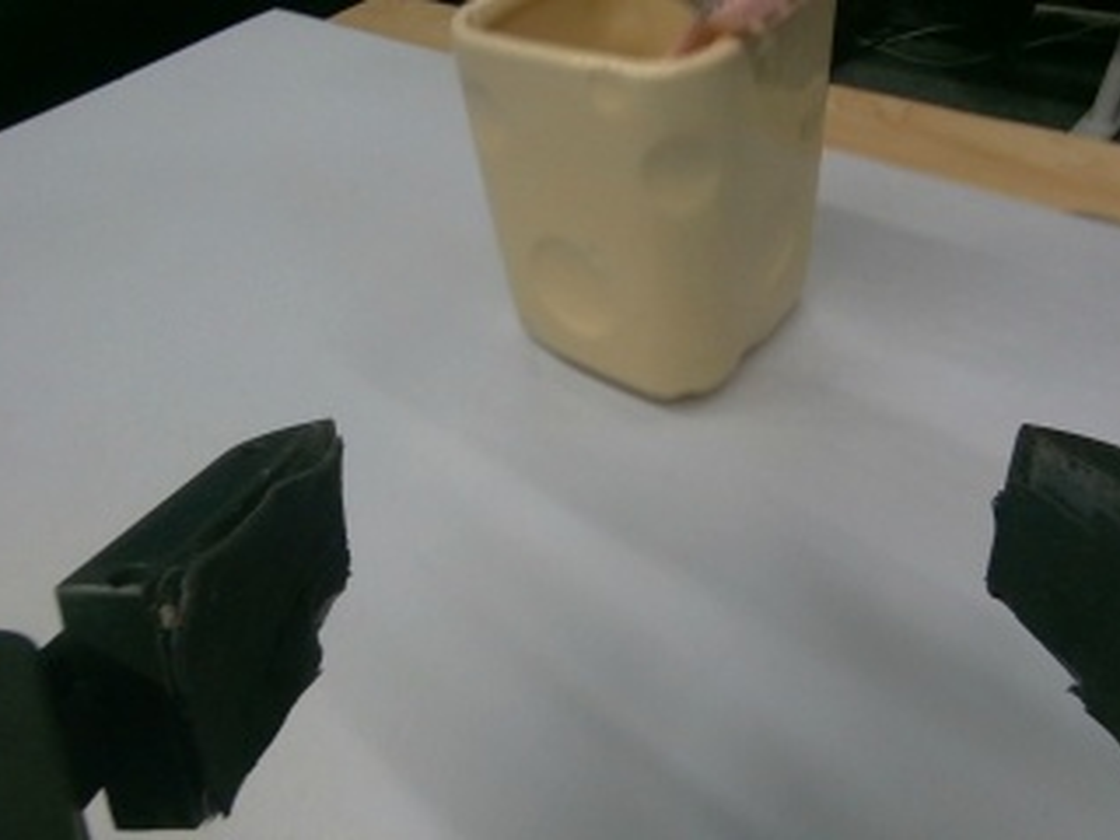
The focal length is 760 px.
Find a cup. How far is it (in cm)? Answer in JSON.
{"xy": [649, 148], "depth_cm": 17.3}
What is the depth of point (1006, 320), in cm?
25.2
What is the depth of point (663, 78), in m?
0.161
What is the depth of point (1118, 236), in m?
0.276
